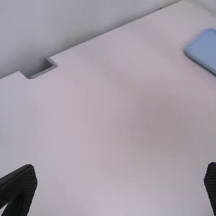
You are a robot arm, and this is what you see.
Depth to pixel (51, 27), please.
Maybe 35.7 cm.
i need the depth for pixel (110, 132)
I'd say 30.2 cm.
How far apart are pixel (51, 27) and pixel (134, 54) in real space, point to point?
Just about 20.3 cm.
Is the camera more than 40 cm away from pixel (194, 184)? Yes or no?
No
